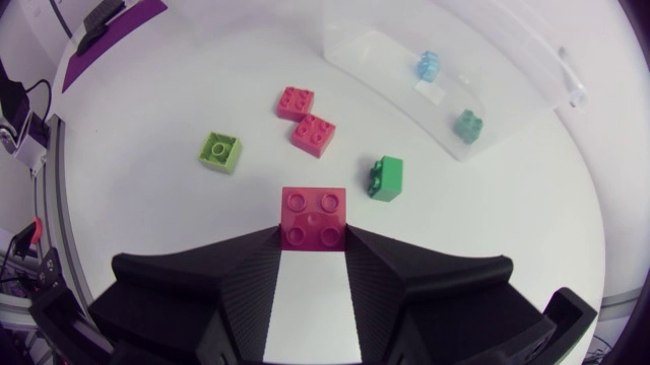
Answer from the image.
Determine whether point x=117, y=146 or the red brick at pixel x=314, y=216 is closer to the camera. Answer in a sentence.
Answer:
Looking at point x=117, y=146 and the red brick at pixel x=314, y=216, the camera sits closer to the red brick at pixel x=314, y=216.
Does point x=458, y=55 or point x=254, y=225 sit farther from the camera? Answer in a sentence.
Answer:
Of the two, point x=458, y=55 and point x=254, y=225, the farther is point x=254, y=225.
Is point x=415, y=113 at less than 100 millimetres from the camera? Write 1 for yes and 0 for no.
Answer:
0
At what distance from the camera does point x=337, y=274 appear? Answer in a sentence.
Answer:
The range from the camera to point x=337, y=274 is 184 millimetres.
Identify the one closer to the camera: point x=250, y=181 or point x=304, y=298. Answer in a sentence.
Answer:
Between point x=250, y=181 and point x=304, y=298, the one more in the foreground is point x=304, y=298.
